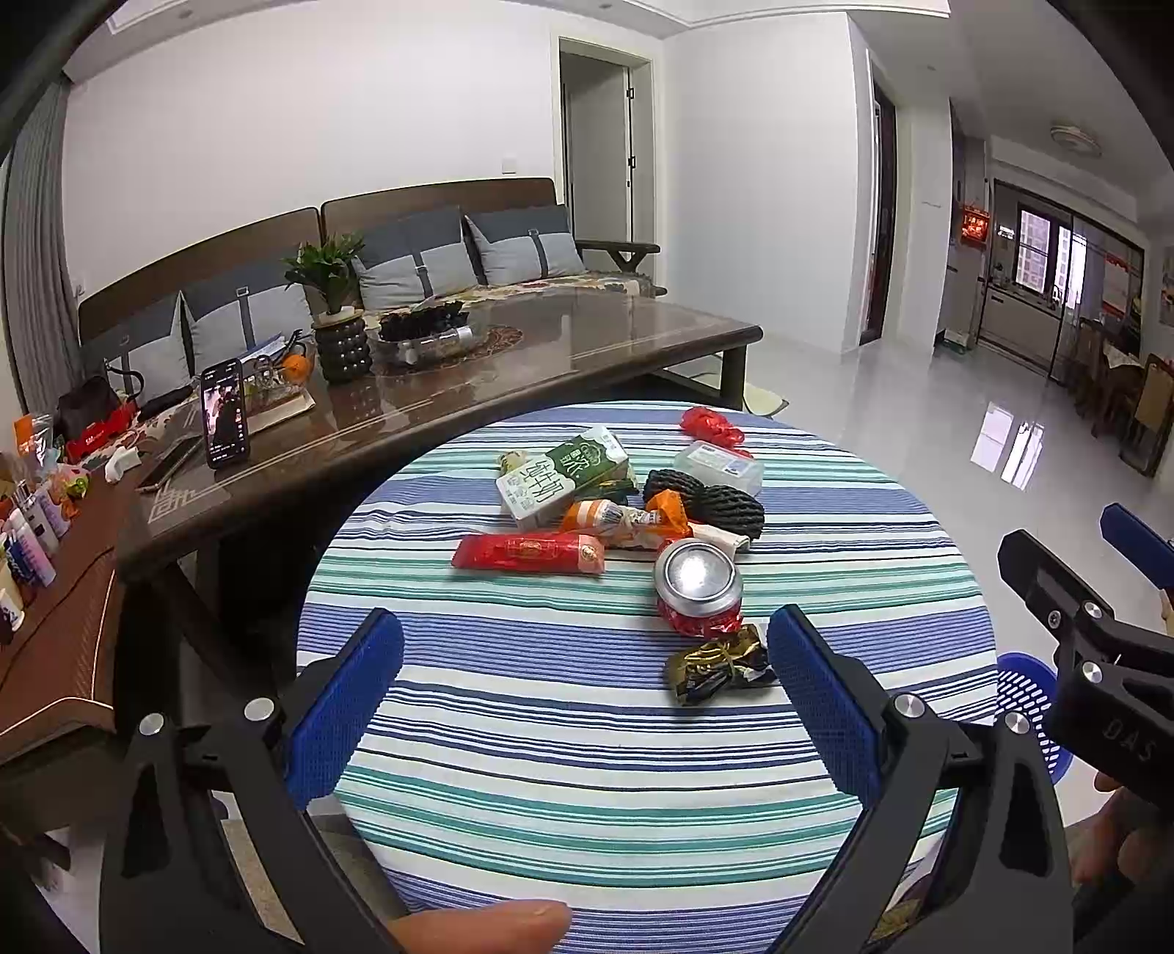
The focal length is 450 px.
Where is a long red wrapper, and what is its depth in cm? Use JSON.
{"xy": [530, 552], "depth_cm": 37.0}
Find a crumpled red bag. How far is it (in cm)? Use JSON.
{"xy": [710, 426], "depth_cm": 54.9}
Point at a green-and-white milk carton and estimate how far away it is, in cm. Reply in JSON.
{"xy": [563, 475], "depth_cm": 41.1}
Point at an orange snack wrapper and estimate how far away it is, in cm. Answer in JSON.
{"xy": [624, 516], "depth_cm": 38.2}
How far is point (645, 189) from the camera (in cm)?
269.7
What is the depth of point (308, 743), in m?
0.061
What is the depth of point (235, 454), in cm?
50.7
